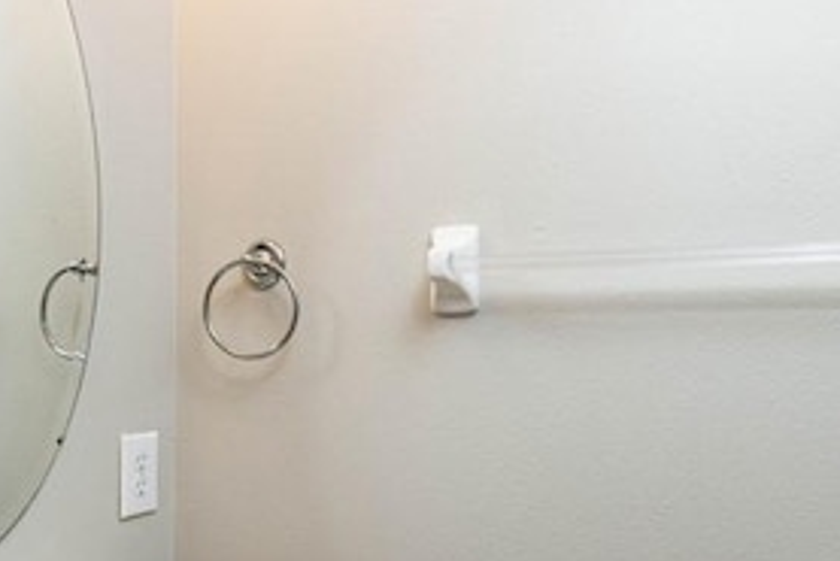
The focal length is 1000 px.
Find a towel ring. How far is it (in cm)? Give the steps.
Position in the image: (259, 280)
Endpoints: (241, 359), (268, 241)
Apparent size = √((268 - 241)² + (359 - 241)²) = 121 px
Physical size ≈ 15.3 cm
Depth = focal length · physical size / apparent size = 1000 · 15.3 / 121 = 126.4 cm
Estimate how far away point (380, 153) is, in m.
1.242
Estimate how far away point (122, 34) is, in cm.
123.7
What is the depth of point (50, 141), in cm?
113.2
